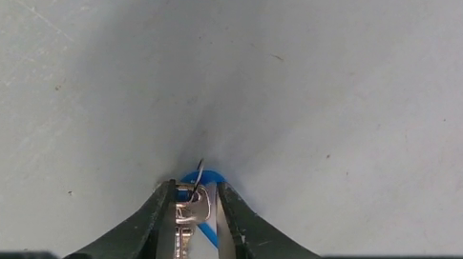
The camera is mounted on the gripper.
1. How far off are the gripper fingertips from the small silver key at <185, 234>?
2.8 cm away.
